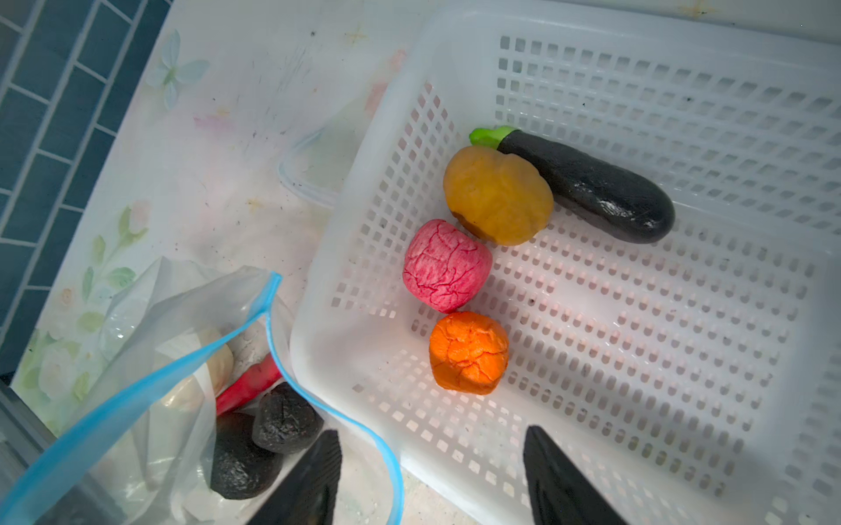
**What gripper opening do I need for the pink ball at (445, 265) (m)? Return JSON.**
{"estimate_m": 0.062}

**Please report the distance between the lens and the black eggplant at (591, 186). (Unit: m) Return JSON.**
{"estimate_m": 0.215}

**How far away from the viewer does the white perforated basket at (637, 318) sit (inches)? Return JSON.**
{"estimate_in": 9.4}

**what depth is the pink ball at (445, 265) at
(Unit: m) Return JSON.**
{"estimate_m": 0.212}

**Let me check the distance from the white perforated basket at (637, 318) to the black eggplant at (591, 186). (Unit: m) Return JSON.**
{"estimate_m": 0.109}

